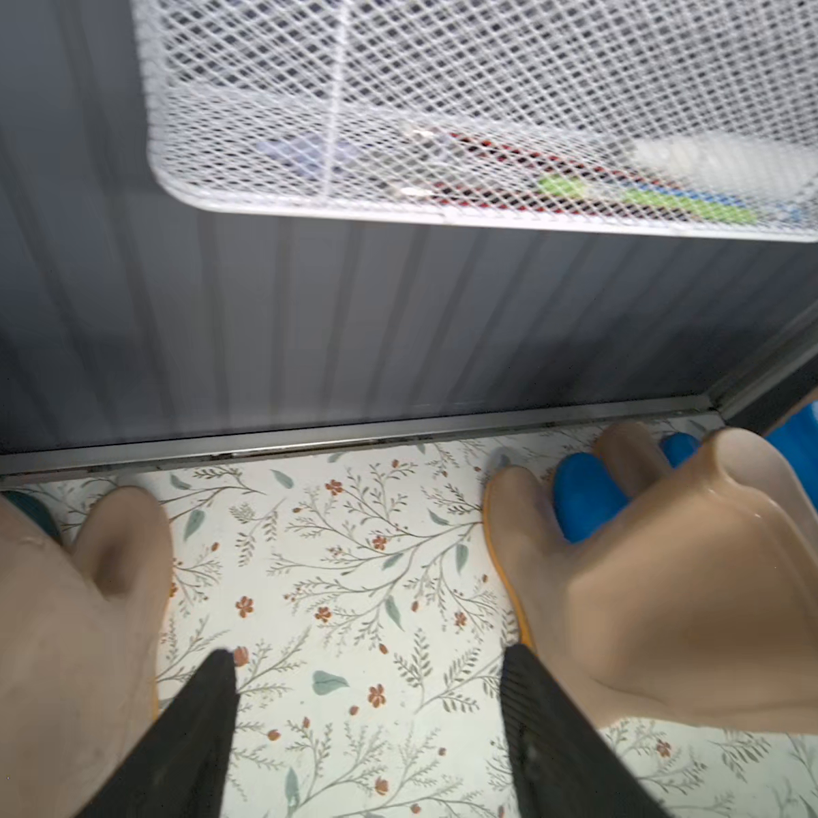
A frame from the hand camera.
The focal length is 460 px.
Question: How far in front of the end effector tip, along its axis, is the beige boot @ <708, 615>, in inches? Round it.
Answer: Roughly 6 inches.

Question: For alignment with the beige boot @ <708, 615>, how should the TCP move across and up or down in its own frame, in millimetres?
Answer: Shift 222 millimetres right and 157 millimetres down.

